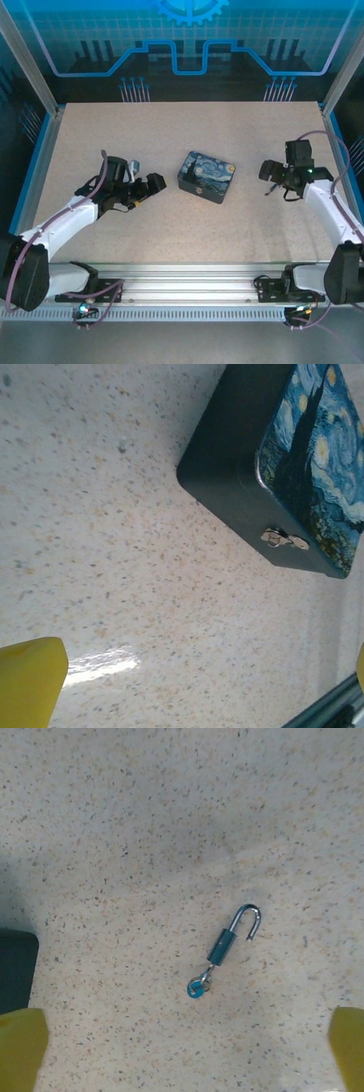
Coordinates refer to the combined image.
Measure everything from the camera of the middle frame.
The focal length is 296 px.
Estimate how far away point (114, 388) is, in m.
0.178
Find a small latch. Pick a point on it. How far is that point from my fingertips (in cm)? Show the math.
Where the fingertips would meet: pixel (210, 653), depth ≈ 9.3 cm
Small latch: pixel (284, 539), depth ≈ 23.2 cm
Forward = object depth − fingertip depth = 23.2 − 9.3 = 13.9 cm
Right of the fingertips ≈ 5.9 cm
Down from the fingertips ≈ -3.9 cm
Straight-line distance = √(forward² + right² + down²) = √(13.9² + 5.9² + (-3.9)²) = 15.6 cm
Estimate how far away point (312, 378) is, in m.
0.193
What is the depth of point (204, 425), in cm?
21.7
